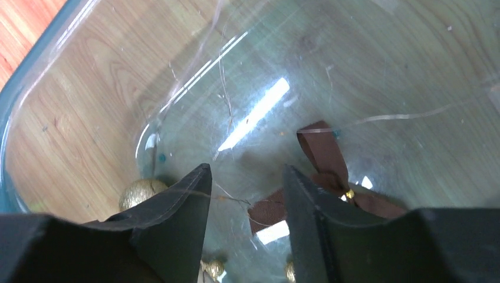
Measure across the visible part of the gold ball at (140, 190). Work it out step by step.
Real size ≈ 3.3 cm
Endpoints: (118, 202), (160, 180)
Apparent size = √((160 − 118)² + (202 − 180)²) = 47 px
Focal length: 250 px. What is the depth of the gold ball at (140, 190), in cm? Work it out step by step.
Depth = focal length × real size / apparent size = 250 × 3.3 / 47 = 17.6 cm
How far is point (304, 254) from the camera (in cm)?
9.2
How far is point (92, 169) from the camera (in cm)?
22.2
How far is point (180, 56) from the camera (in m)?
0.191
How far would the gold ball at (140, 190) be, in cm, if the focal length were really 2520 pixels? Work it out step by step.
Depth = focal length × real size / apparent size = 2520 × 3.3 / 47 = 176.9 cm
